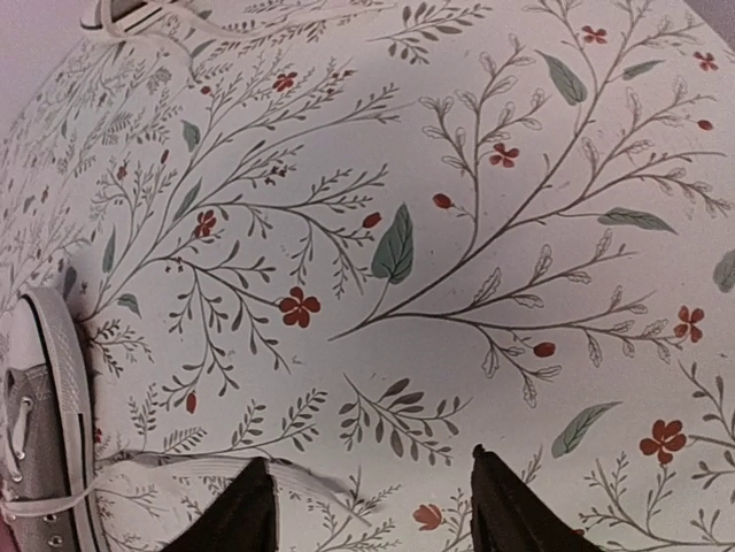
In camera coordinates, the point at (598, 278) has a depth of 13.1 centimeters.
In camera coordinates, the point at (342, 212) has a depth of 17.0 centimeters.
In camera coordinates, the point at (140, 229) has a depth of 21.5 centimeters.
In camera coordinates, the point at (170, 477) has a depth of 17.6 centimeters.
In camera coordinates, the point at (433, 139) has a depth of 16.3 centimeters.
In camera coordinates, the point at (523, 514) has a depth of 6.2 centimeters.
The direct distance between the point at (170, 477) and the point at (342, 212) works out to 17.0 centimeters.
